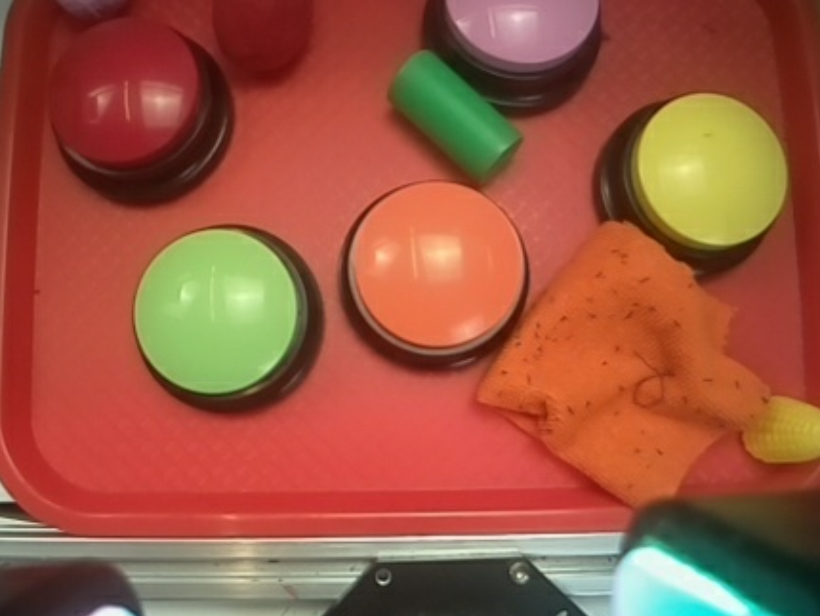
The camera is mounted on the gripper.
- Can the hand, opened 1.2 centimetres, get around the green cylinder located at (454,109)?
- no
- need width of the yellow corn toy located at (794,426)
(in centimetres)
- 3.2 centimetres
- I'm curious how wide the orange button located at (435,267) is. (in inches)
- 3.2 inches
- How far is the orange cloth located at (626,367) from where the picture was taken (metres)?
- 0.283 metres
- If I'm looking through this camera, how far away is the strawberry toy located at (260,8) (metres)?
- 0.282 metres
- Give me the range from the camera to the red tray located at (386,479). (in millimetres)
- 299 millimetres
